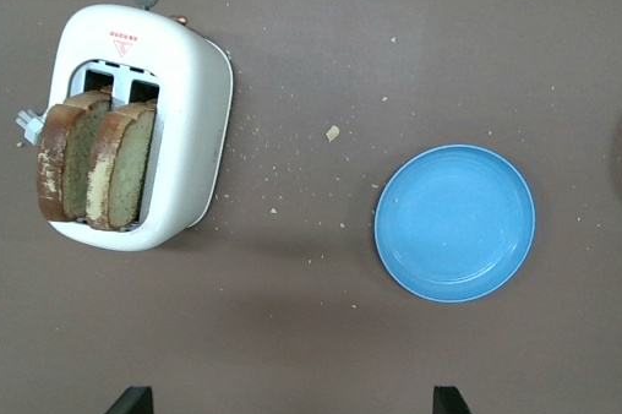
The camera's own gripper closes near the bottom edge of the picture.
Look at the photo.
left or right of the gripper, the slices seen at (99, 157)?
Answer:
Left
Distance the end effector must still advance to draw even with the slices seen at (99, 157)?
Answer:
204 mm
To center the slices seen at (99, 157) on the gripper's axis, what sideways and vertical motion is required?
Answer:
Left: 162 mm; up: 90 mm
